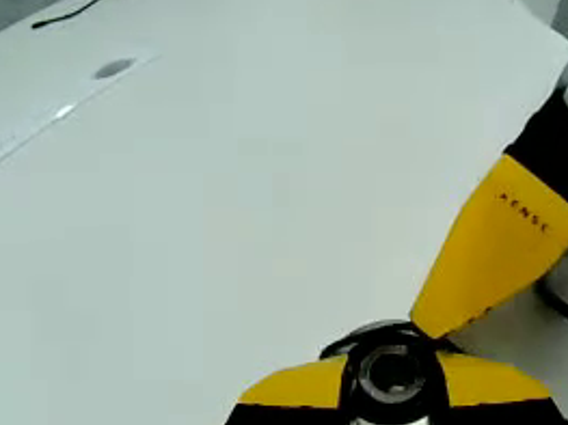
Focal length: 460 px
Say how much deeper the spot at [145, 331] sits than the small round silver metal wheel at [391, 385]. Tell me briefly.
by 5 cm

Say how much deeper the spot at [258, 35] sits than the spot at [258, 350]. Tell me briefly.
by 24 cm

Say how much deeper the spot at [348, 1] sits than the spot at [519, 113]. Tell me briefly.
by 21 cm

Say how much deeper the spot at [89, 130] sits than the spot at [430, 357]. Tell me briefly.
by 20 cm

